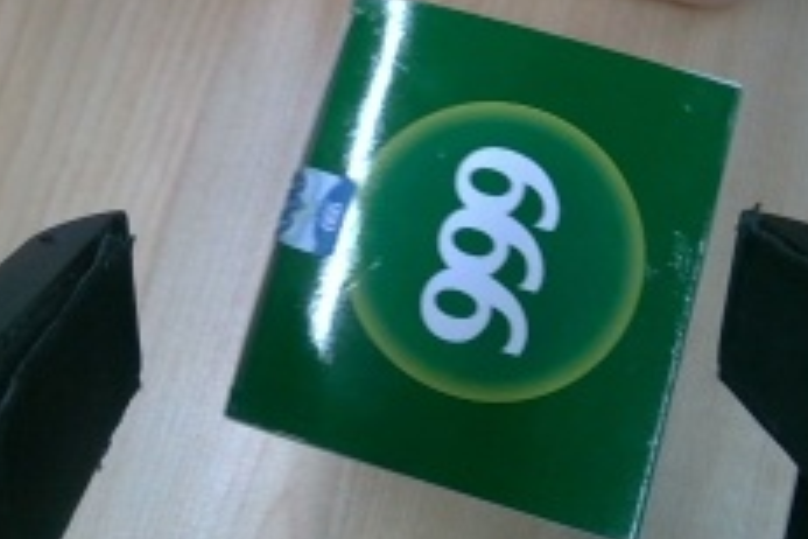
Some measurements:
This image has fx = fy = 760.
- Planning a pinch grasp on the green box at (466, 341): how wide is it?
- It's about 7 cm across.
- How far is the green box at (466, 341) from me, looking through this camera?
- Roughly 13 cm.
